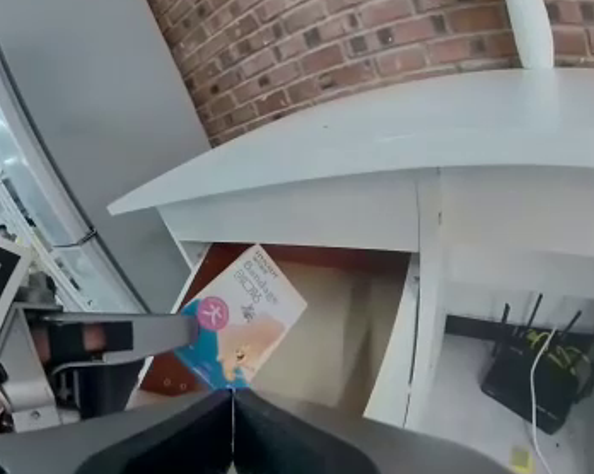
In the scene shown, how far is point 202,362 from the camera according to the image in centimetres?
18.4

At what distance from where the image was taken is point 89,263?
1.680 ft

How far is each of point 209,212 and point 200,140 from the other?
66.4 cm

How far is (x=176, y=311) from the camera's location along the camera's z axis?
33.2 centimetres

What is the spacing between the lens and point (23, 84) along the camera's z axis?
344 millimetres

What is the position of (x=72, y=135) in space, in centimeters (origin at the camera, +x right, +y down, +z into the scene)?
(-51.2, -26.5, 45.9)

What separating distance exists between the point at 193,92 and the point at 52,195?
620 mm

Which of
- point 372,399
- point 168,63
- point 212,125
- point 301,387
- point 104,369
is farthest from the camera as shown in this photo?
point 212,125

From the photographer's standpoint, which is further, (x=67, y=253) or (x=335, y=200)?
(x=67, y=253)

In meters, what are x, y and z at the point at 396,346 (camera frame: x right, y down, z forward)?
(0.082, 0.085, 0.196)

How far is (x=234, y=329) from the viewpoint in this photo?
21.0 cm

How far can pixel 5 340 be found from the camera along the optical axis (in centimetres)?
7.0

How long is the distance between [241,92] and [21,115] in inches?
24.14

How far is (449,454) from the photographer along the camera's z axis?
0.056 m

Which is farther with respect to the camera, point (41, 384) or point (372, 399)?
point (372, 399)

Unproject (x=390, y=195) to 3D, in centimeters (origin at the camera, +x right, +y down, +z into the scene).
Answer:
(5.9, -2.7, 16.8)

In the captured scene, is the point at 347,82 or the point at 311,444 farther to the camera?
the point at 347,82

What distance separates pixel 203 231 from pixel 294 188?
0.146 meters

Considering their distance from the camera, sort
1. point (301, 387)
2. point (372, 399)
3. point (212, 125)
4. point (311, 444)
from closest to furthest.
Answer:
point (311, 444) < point (372, 399) < point (301, 387) < point (212, 125)

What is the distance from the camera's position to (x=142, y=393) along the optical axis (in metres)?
0.283

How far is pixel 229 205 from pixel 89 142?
0.544 metres

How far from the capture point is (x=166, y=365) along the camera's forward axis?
0.307 metres

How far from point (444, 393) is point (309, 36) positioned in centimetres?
97.5
